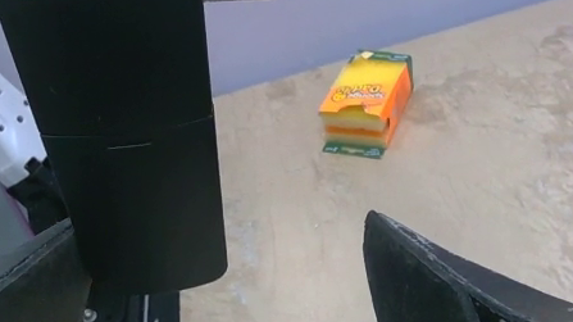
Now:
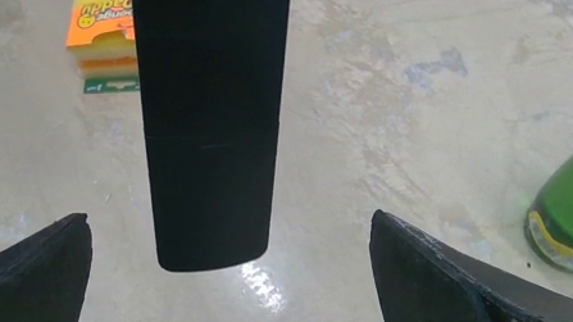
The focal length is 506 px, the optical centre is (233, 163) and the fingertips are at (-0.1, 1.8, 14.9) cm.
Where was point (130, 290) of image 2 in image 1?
[312, 294]
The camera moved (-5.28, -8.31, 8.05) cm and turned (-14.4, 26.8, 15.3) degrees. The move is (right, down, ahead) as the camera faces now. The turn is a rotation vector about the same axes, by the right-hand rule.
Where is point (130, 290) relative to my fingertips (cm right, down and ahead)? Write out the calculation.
Same point in image 1: (312, 294)
Lens distortion: small
Corrected for the turn = (312, 294) rotated by (14.4, -26.8, -15.3) degrees = (87, 172)
Shift in y = 172 − 290 = -118 px
Pixels from centre = 172 − 163 = 9 px
Depth = (focal length × move down − pixels from centre × move ahead) ÷ shift = (506 × (-8.31) − 9 × 8.05) ÷ (-118) = (-4204.86 − 72.45) ÷ (-118) = -4277.31 ÷ (-118) = 36.2 cm
Right of the camera = (x − centre x) × depth ÷ focal length = (130 − 233) × 36.2 ÷ 506 = -7.4 cm
Down from the camera = (y − centre y) × depth ÷ focal length = (290 − 163) × 36.2 ÷ 506 = 9.1 cm
From the fingertips = (right, down, depth) − fingertips = (-7.4, 9.1, 36.2) − (-0.1, 1.8, 14.9) = (-7.3, 7.3, 21.3) cm
Would the fingertips close on that exact spot? no
